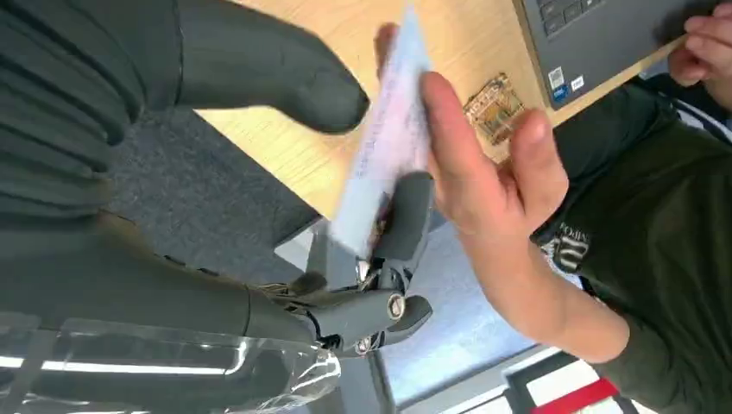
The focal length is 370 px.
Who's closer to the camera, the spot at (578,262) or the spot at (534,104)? spot at (534,104)
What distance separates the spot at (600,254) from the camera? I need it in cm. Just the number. 75.8
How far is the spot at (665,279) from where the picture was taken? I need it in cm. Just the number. 60.6
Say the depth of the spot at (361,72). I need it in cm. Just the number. 46.3
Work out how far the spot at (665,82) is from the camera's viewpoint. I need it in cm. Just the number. 89.4
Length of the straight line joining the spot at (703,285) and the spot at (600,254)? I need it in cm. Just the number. 19.7
